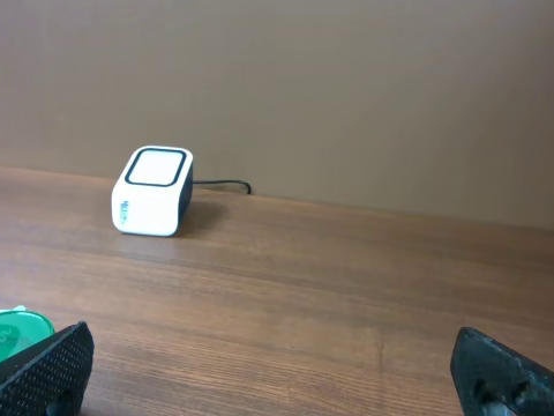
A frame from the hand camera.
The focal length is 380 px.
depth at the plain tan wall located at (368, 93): 21.9 in
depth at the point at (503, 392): 2.9 in
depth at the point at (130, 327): 13.8 in
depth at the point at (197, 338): 13.6 in
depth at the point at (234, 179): 25.4 in
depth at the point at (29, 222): 20.3 in
